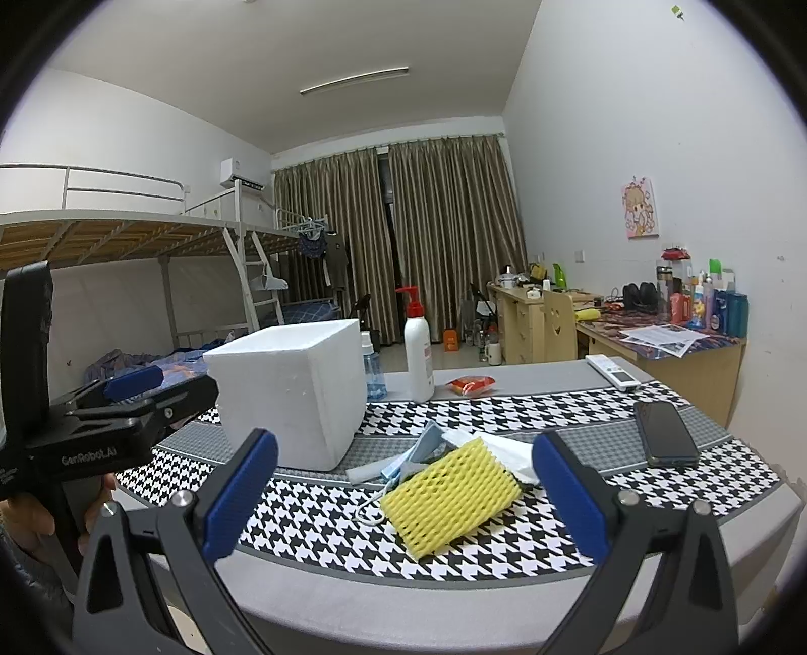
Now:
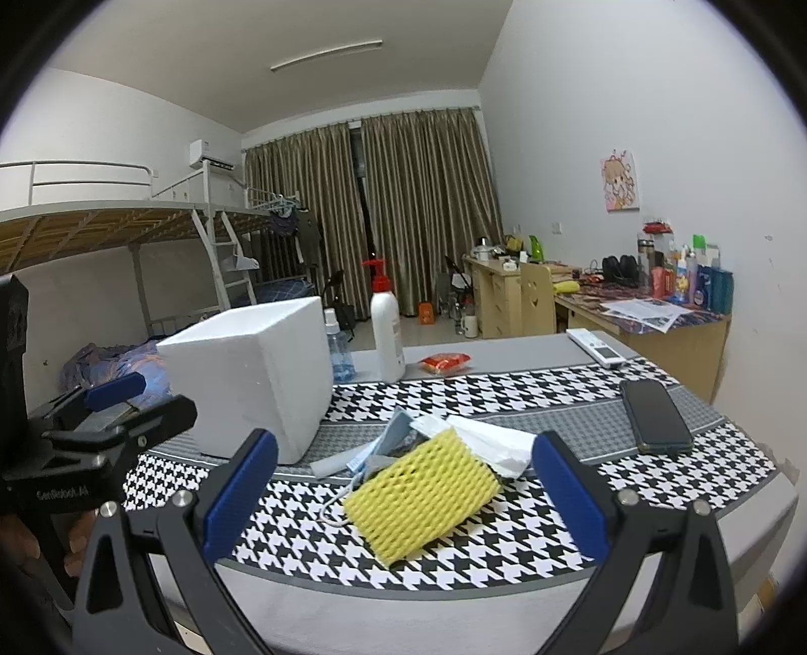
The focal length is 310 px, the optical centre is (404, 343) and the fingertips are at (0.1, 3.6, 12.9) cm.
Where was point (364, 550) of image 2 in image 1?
[396, 546]
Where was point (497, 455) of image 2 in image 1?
[518, 465]
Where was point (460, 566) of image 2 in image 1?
[483, 560]
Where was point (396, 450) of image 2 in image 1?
[427, 460]
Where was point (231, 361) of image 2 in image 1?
[280, 373]
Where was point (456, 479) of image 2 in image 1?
[482, 482]
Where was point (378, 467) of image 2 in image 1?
[412, 471]
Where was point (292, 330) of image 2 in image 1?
[336, 348]
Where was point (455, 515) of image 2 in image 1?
[480, 514]
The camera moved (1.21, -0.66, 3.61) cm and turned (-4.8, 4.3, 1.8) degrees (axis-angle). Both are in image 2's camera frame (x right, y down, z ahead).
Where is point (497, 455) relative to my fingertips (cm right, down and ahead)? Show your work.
In image 1: (518, 465)
Lens distortion: too large to triangulate
Depth ~ 24.8 cm
Right of the camera ~ 8.1 cm
Down from the camera ~ 9.8 cm
Offset = (right, down, depth) - fingertips = (8.1, 9.8, 24.8) - (0.1, 3.6, 12.9) = (8.0, 6.2, 11.9) cm
Between the fingers? no
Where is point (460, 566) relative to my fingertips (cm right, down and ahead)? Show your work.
In image 1: (483, 560)
Lens distortion: noticeable, but triangulation still works here
Corrected for the turn = (483, 560) rotated by (4.8, -4.3, -1.8) degrees = (461, 518)
Shift in y = 518 - 566 = -48 px
Pixels from centre = 518 - 343 = 175 px
Depth = (focal length * move down - pixels from centre * move ahead) / shift = (310 * (-0.66) - 175 * 3.61) / (-48) = (-204.6 - 631.75) / (-48) = -836.35 / (-48) = 17.4 cm
Right of the camera ~ 3.9 cm
Down from the camera ~ 15.8 cm
Offset = (right, down, depth) - fingertips = (3.9, 15.8, 17.4) - (0.1, 3.6, 12.9) = (3.8, 12.2, 4.5) cm
Between the fingers? no
